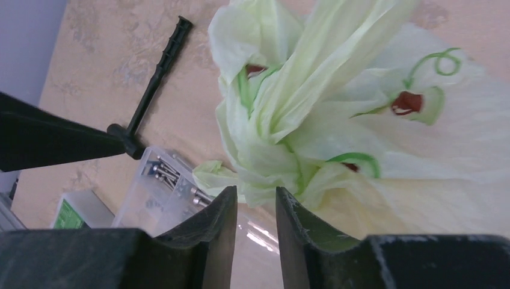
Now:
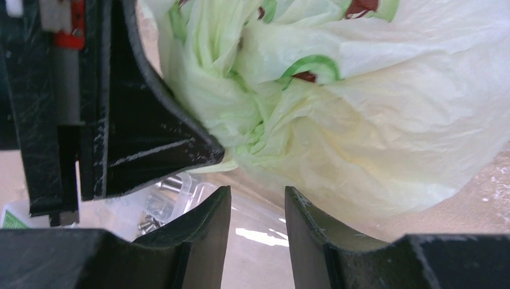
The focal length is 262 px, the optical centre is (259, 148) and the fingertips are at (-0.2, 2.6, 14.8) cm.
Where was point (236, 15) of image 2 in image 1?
[300, 108]
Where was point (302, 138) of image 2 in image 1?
[337, 203]
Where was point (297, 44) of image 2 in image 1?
[348, 139]
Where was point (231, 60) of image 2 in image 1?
[287, 136]
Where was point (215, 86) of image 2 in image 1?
[268, 152]
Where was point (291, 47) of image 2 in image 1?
[343, 140]
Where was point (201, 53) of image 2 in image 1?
[262, 127]
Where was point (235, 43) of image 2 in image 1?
[294, 127]
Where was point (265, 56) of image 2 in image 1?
[317, 138]
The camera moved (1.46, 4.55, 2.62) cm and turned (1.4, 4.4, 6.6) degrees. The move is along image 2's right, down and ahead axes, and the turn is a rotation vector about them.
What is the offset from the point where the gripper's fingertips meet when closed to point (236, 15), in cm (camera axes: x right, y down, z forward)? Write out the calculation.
Match in image 1: (300, 108)
Lens distortion: small
Corrected for the turn = (300, 108) rotated by (-1.4, -4.4, -6.6) degrees = (275, 112)
Parallax in y = 112 - 15 = 97 px
Pixels from centre = 112 - 148 = -36 px
Depth = (focal length · move down - pixels from centre · move ahead) / parallax = (262 · 4.55 - (-36) · 2.62) / 97 = (1192.1 - (-94.32)) / 97 = 1286.42 / 97 = 13.3 cm
Right of the camera = (x - centre x) · depth / focal length = (236 - 259) · 13.3 / 262 = -1.2 cm
Down from the camera = (y - centre y) · depth / focal length = (15 - 148) · 13.3 / 262 = -6.8 cm
From the fingertips = (right, down, depth) - fingertips = (-1.2, -6.8, 13.3) - (-0.2, 2.6, 14.8) = (-1.0, -9.4, -1.5) cm
Would closing now pinch that exact spot? no
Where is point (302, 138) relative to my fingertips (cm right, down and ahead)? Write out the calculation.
Match in image 1: (337, 203)
Lens distortion: small
Corrected for the turn = (337, 203) rotated by (-1.4, -4.4, -6.6) degrees = (322, 200)
Parallax in y = 200 - 138 = 62 px
Pixels from centre = 200 - 148 = 52 px
Depth = (focal length · move down - pixels from centre · move ahead) / parallax = (262 · 4.55 - 52 · 2.62) / 62 = (1192.1 - 136.24) / 62 = 1055.86 / 62 = 17.0 cm
Right of the camera = (x - centre x) · depth / focal length = (302 - 259) · 17.0 / 262 = 2.8 cm
Down from the camera = (y - centre y) · depth / focal length = (138 - 148) · 17.0 / 262 = -0.6 cm
From the fingertips = (right, down, depth) - fingertips = (2.8, -0.6, 17.0) - (-0.2, 2.6, 14.8) = (3.0, -3.2, 2.2) cm
Would closing now pinch that exact spot? no
